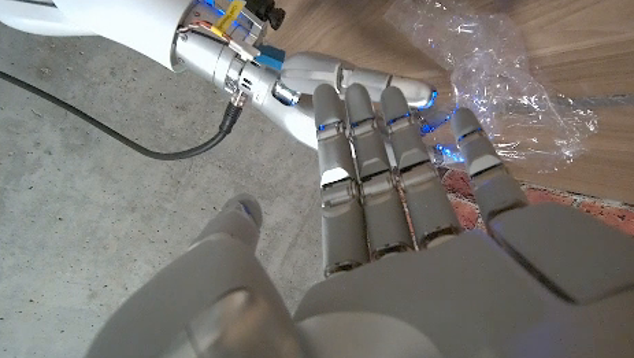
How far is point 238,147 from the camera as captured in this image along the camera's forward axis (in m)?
0.86

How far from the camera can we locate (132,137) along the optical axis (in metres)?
0.78

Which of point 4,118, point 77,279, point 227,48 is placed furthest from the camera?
point 77,279

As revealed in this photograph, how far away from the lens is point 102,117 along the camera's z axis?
75.0 centimetres

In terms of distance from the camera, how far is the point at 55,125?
28.55 inches

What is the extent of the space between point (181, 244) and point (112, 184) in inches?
8.21

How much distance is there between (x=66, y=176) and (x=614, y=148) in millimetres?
996

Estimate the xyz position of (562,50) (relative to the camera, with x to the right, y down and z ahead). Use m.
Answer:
(0.206, -0.099, 0.237)

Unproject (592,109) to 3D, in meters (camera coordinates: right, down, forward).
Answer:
(0.275, -0.064, 0.279)

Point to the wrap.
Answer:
[504,89]

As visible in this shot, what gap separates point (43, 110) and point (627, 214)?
3.612ft

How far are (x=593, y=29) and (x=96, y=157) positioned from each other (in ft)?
2.95

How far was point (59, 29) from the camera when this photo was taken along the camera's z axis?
10.85 inches

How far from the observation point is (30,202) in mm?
732

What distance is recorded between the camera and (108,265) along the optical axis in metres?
0.80

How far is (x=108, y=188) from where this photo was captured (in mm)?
776

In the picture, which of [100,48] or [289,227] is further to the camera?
[289,227]

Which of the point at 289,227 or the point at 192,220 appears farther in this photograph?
the point at 289,227
